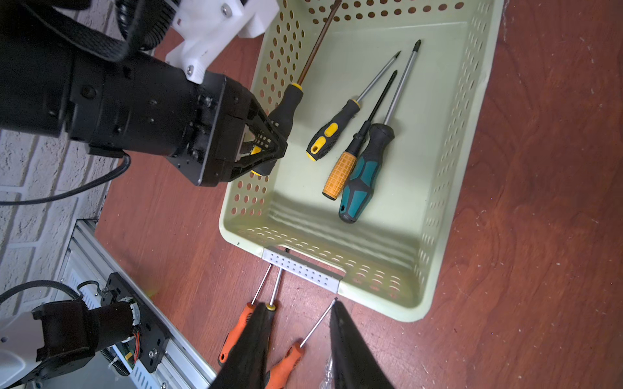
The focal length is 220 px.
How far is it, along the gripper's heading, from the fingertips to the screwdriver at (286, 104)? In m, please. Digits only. 0.170
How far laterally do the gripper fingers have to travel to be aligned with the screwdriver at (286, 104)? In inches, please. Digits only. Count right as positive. -0.5
